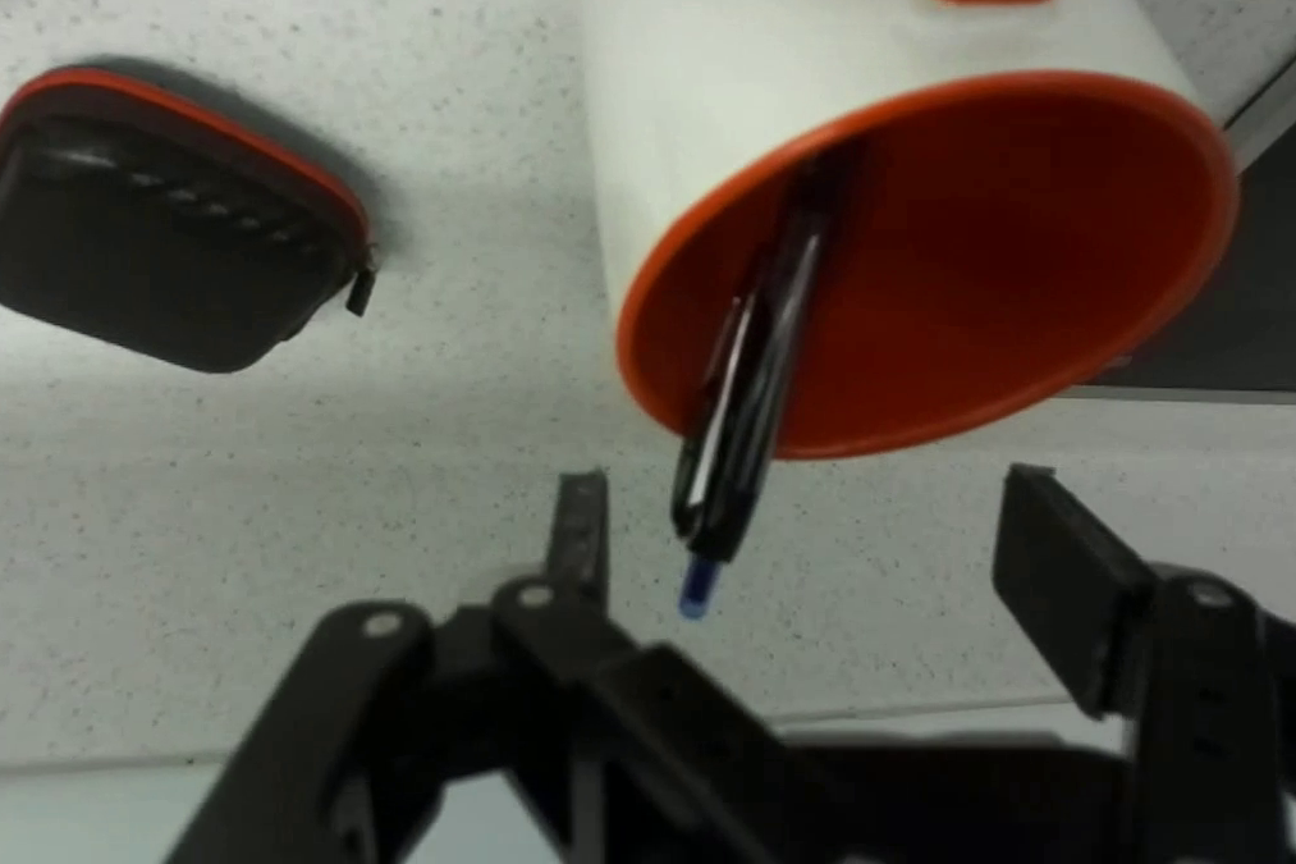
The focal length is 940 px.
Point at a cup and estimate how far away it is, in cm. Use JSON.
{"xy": [773, 58], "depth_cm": 10.6}
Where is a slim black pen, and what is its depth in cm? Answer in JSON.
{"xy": [765, 410], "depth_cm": 14.4}
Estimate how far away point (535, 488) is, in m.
0.345
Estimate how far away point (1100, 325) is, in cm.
14.5
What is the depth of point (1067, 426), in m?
0.381
